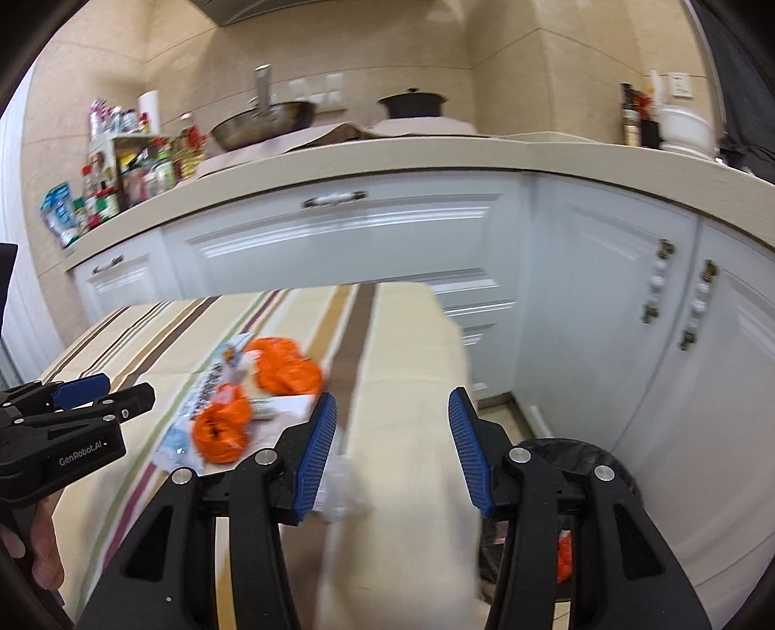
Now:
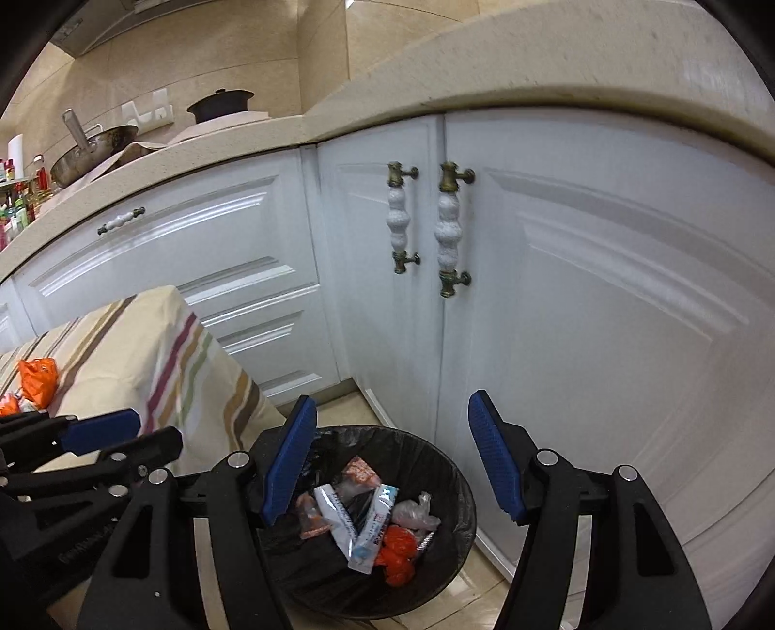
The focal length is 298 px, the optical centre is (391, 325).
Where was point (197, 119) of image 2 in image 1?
[391, 114]
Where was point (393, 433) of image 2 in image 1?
[591, 448]
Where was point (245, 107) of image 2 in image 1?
[439, 112]
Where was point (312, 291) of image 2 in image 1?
[508, 308]
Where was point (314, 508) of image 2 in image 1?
hidden
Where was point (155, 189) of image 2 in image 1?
[376, 177]
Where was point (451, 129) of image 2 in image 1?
[705, 230]
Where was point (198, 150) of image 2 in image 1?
[432, 150]
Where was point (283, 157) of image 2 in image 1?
[507, 178]
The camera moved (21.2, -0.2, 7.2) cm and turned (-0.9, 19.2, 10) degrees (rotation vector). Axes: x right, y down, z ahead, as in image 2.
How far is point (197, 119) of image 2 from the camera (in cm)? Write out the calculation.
Match in image 1: (391, 114)
Lens distortion: too large to triangulate
Depth by eye: about 53.4 cm
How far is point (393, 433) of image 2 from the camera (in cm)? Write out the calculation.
Match in image 1: (591, 448)
Lens distortion: too large to triangulate
Depth by eye: about 39.7 cm
